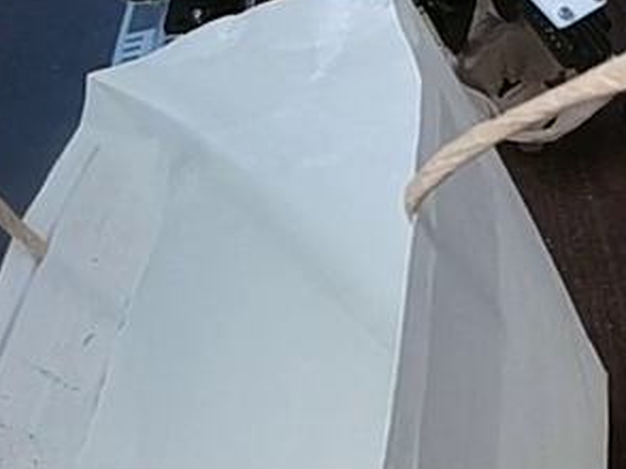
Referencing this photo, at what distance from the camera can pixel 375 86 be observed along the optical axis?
18.5 centimetres

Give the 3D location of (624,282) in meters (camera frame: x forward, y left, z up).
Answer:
(0.415, -0.191, -0.029)

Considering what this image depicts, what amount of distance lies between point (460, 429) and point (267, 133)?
0.119 m

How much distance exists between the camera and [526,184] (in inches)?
18.21

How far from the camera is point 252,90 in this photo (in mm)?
205

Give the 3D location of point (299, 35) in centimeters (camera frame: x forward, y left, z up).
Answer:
(18.2, 0.4, 5.1)

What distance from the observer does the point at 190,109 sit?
219 mm

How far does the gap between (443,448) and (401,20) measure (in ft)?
0.316

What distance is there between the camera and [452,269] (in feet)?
0.438

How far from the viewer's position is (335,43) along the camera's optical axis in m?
0.179

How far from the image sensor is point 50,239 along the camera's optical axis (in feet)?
0.765

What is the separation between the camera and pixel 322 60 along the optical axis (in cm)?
18.6

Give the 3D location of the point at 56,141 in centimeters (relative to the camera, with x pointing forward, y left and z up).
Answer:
(58.3, 21.7, 7.8)

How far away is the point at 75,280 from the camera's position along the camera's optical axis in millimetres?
234
